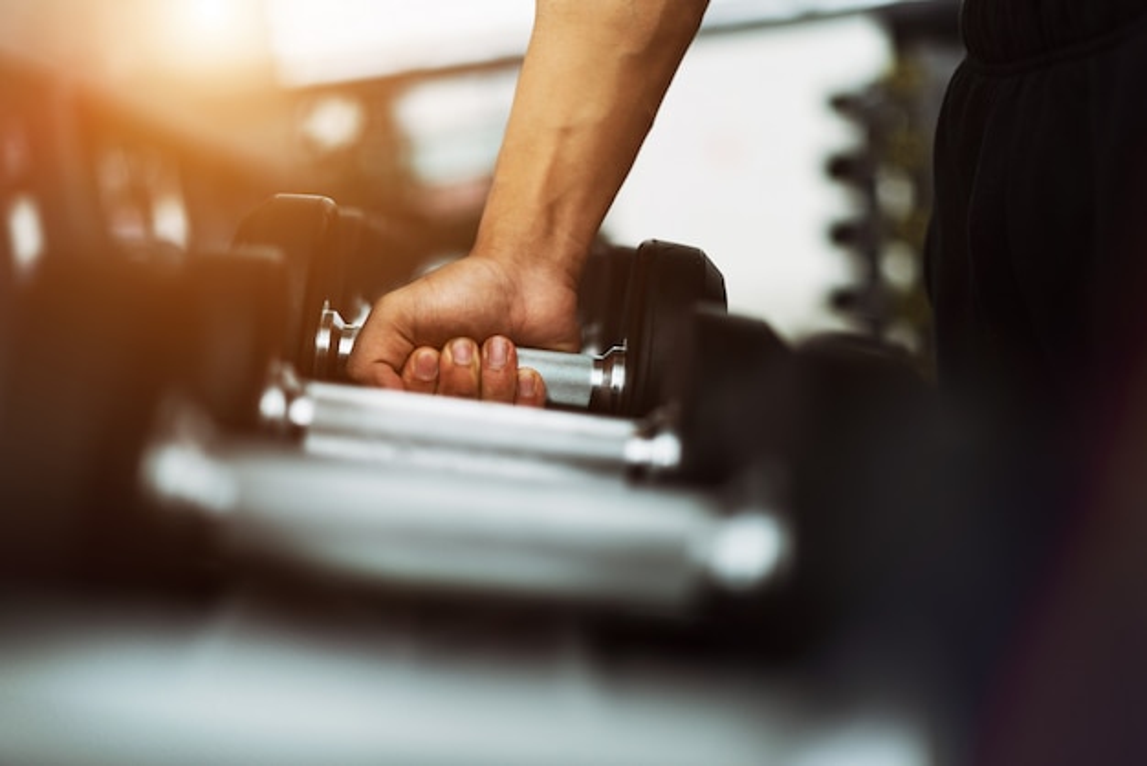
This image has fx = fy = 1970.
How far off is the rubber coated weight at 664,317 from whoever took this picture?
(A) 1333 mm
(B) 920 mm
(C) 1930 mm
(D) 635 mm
B
